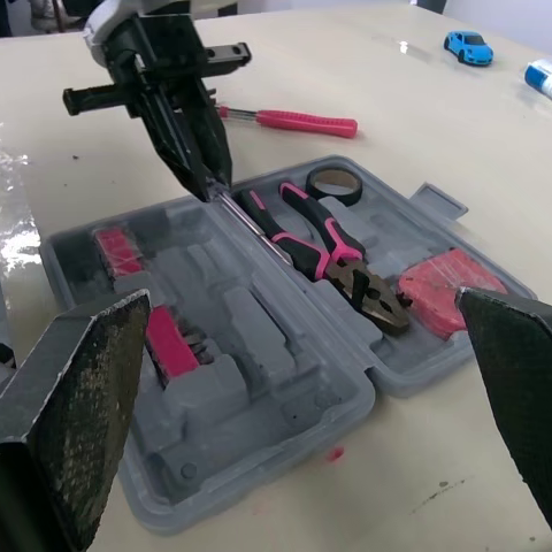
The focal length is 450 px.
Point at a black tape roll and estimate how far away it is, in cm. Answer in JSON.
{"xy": [336, 183], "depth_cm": 35.5}
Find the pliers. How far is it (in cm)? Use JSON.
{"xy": [338, 263], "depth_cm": 28.5}
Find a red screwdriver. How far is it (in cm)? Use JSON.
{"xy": [267, 117], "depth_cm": 44.8}
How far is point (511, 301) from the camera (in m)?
0.085
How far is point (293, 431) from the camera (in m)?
0.217
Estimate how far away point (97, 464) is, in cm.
7.1
